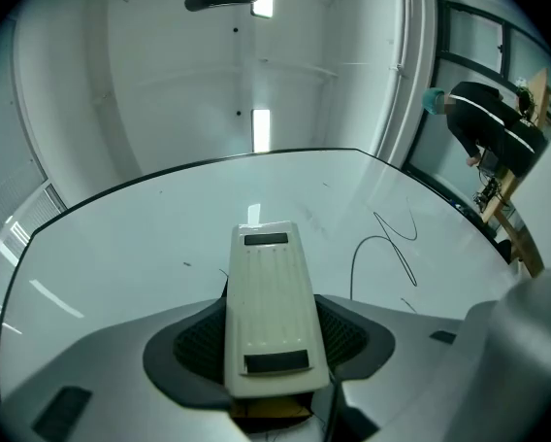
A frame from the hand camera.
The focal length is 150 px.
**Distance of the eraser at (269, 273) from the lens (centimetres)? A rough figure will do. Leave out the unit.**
10

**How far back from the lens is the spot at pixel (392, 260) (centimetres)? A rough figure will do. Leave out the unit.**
15

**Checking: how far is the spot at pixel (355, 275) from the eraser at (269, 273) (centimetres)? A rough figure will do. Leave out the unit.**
9

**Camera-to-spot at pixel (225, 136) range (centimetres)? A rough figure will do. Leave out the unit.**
171

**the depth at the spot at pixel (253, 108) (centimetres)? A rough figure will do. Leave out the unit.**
170

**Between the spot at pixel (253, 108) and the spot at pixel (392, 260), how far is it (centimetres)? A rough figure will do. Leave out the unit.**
224

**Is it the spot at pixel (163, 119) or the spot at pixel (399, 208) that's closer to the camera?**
spot at pixel (399, 208)

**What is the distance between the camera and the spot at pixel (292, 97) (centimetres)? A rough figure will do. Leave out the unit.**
181

